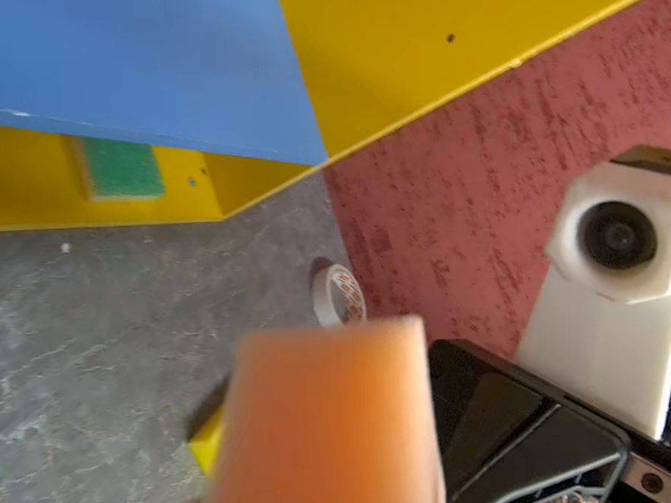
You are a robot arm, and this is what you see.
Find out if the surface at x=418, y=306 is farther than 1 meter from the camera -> No.
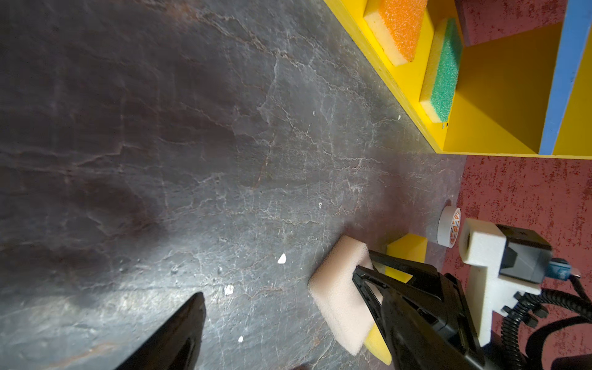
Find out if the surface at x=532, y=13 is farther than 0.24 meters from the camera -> Yes.
